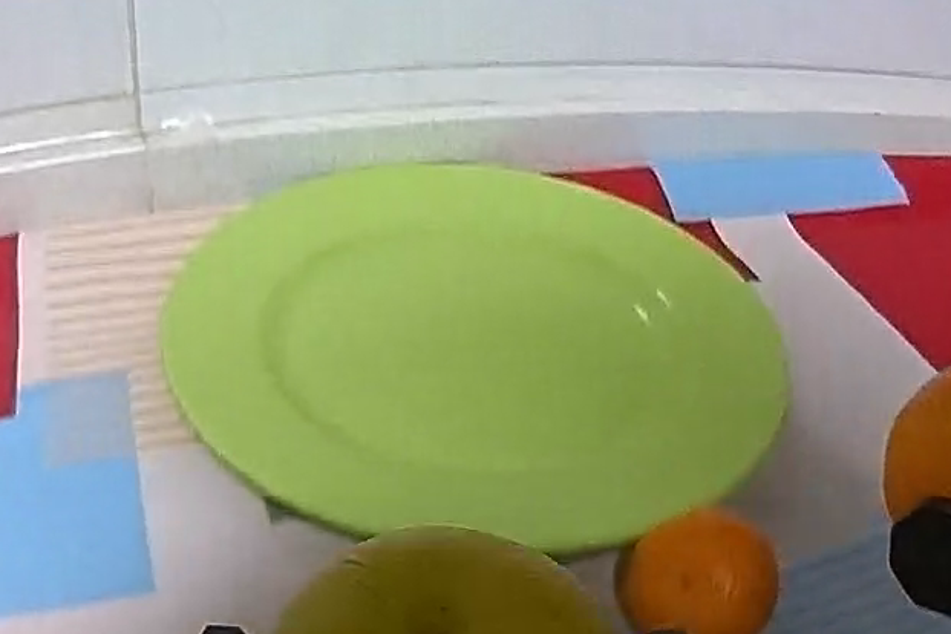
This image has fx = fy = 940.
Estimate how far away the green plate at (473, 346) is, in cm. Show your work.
Actual size ≈ 21.6 cm
Opposite edges: (163, 327), (785, 383)
Apparent size = sqrt((785 - 163)^2 + (383 - 327)^2) = 625 px
Distance = focal length * actual size / apparent size = 940 * 21.6 / 625 = 32.5 cm
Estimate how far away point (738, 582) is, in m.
0.228
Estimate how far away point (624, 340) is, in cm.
34.5
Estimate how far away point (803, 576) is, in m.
0.272
